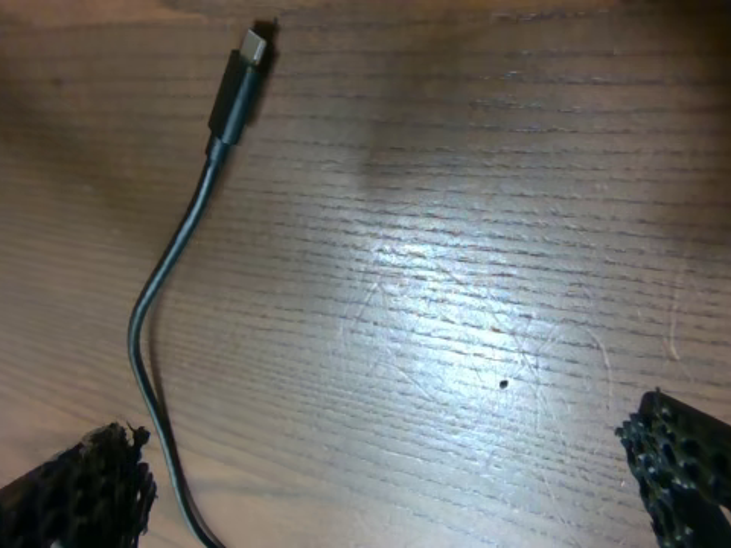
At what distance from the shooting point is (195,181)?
155mm

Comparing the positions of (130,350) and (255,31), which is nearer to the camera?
(255,31)

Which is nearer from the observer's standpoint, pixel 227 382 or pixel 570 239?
pixel 570 239

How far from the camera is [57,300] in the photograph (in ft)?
0.685

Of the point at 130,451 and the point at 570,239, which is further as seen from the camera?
the point at 570,239

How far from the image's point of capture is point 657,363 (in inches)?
5.03

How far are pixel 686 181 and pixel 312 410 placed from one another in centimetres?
13.6

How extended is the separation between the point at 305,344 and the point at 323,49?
93 mm

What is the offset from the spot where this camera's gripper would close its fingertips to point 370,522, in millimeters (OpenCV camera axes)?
(2, 66, 103)

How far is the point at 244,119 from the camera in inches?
5.37

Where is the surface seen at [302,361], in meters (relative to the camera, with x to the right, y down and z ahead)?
(-0.022, 0.030, 0.173)

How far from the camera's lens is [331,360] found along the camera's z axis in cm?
16.8

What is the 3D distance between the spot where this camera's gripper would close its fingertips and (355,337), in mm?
66

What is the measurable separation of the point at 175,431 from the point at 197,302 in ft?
0.252

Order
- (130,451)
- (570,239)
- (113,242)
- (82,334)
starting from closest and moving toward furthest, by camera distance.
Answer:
(130,451)
(570,239)
(113,242)
(82,334)

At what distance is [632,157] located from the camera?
0.109 meters

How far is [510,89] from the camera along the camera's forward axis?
112mm

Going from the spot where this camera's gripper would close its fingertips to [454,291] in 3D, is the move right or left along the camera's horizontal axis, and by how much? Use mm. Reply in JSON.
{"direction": "right", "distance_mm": 25}

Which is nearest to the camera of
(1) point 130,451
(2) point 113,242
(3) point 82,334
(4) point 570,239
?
(1) point 130,451

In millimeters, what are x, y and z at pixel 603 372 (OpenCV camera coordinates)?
(65, 27, 134)

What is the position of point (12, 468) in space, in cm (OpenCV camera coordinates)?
(-21.6, 11.9, 30.0)

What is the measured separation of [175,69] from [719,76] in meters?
0.133

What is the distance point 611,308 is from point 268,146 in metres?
0.102

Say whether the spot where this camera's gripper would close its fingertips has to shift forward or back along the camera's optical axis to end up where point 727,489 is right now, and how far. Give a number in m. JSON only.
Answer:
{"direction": "back", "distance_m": 0.029}

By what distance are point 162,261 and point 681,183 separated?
0.154m

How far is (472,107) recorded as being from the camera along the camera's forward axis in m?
0.117

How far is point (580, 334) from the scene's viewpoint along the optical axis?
132mm
